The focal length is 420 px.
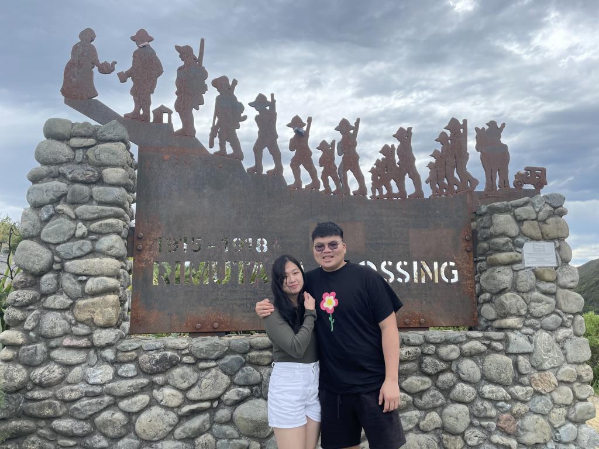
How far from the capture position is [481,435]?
3516 millimetres

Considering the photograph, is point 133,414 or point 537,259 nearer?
point 133,414

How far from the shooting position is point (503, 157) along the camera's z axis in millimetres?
4270

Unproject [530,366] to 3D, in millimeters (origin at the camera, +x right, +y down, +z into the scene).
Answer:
(2025, 1250, 3693)

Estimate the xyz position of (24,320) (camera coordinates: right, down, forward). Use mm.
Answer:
(-2033, 711, 3109)

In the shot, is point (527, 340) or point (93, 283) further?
point (527, 340)

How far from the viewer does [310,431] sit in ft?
7.48

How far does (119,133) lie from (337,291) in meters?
2.27

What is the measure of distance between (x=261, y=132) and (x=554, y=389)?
3448 millimetres

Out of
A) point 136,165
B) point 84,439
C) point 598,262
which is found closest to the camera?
point 84,439

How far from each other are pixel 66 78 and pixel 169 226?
59.7 inches

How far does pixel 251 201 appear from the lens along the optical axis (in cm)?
368

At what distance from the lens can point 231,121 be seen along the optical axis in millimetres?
3738

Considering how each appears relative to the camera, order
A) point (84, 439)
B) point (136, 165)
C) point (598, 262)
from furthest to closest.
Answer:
point (598, 262)
point (136, 165)
point (84, 439)

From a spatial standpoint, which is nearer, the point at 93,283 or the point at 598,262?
the point at 93,283

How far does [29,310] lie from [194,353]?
1259 millimetres

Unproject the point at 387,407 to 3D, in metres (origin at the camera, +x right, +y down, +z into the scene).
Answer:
(0.46, 0.96, 2.20)

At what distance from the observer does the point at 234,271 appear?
3.60 meters

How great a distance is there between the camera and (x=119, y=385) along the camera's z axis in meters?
3.07

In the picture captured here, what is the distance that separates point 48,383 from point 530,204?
4.31m

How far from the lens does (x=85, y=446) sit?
9.90ft

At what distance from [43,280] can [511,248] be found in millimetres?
3945

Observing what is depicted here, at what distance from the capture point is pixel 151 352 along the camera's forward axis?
10.5 ft
